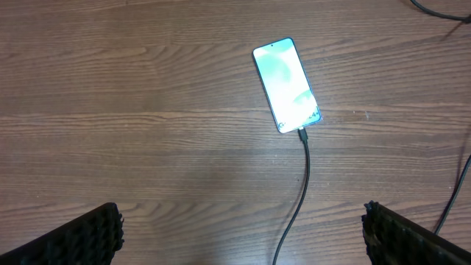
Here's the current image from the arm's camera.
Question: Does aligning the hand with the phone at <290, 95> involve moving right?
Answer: Yes.

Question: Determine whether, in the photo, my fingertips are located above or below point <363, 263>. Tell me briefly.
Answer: The fingertips appear above point <363, 263> in the photo.

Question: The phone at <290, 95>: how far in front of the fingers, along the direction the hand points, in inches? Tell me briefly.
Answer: About 12.8 in, forward only.

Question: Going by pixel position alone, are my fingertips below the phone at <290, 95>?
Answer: Yes.

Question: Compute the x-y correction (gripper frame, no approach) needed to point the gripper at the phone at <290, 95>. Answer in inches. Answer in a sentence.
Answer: Shift 3.6 in to the right and 2.0 in down.

